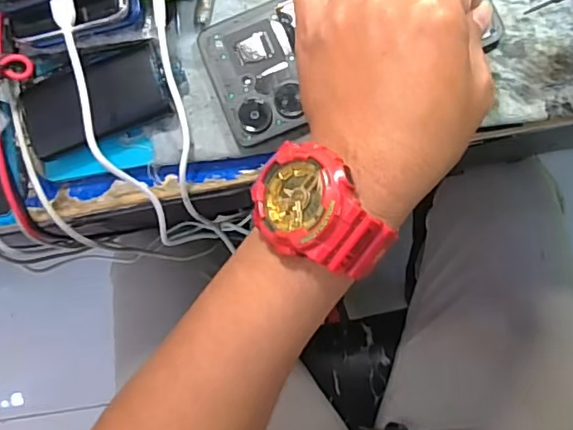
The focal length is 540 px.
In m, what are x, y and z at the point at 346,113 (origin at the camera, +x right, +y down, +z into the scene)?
(0.028, -0.048, 0.246)

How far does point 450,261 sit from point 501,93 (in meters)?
0.314

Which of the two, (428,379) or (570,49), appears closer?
(570,49)

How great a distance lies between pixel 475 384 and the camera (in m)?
0.516

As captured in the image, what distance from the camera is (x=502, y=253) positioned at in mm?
541

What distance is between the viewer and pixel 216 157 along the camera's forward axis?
323mm

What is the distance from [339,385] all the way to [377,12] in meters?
0.485

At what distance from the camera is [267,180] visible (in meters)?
0.252

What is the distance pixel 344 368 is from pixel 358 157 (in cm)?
44.1

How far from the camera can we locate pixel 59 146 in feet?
1.074

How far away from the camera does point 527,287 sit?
1.694 feet

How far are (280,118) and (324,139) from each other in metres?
0.064

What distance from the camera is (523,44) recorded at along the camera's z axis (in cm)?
30.0

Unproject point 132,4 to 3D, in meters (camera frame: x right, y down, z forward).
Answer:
(-0.088, -0.122, 0.301)

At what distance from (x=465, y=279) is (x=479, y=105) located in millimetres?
348

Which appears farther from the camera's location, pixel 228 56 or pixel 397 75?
pixel 228 56

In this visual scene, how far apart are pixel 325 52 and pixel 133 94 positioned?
129mm

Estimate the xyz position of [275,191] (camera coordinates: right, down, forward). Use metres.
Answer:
(-0.005, -0.013, 0.252)

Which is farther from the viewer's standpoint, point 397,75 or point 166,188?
point 166,188

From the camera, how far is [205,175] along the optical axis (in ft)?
1.105

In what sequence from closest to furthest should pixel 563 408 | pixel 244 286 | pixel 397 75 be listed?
pixel 397 75
pixel 244 286
pixel 563 408

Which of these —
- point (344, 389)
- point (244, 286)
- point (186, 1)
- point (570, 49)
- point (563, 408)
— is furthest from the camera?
point (344, 389)

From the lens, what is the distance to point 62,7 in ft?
0.949
